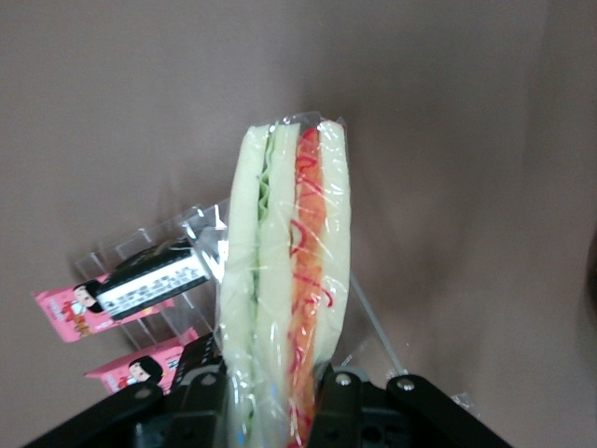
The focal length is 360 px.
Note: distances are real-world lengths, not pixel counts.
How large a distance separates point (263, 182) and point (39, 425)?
49.9cm

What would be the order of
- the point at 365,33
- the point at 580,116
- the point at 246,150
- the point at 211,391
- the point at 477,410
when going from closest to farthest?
1. the point at 211,391
2. the point at 246,150
3. the point at 365,33
4. the point at 580,116
5. the point at 477,410

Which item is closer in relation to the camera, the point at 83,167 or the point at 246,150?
the point at 246,150

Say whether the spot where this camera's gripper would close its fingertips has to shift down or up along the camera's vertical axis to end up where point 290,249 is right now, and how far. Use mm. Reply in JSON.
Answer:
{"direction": "up", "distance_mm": 45}

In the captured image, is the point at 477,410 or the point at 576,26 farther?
the point at 477,410

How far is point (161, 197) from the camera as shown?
14.25 inches

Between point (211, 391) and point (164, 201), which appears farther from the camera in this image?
point (164, 201)

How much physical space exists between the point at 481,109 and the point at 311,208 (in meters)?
0.295

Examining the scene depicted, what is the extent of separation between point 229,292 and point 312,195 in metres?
0.046

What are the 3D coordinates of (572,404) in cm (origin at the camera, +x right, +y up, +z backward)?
(33.5, -22.4, -44.3)

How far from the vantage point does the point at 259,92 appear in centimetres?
33.8

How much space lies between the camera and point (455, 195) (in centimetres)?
36.9

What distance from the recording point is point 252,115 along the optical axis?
13.52 inches

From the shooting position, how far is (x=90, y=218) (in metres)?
0.366

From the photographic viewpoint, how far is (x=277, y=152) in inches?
5.57

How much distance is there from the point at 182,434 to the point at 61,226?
14.44 inches

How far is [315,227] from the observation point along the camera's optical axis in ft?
0.423

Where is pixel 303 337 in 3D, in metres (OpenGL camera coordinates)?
(0.000, -0.038, -0.119)

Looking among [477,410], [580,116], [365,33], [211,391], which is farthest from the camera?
[477,410]

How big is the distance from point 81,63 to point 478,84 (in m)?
0.372

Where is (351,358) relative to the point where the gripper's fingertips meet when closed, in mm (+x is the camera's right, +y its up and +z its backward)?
(67, -104, -265)

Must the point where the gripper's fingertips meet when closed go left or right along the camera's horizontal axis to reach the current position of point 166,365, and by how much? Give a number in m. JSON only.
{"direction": "left", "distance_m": 0.118}

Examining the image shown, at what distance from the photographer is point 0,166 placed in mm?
351

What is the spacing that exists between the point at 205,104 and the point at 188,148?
0.046 meters

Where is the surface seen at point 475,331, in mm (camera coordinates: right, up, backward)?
(199, -124, -412)

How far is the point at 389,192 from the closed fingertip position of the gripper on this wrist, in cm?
24.8

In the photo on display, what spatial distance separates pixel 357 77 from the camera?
0.336 m
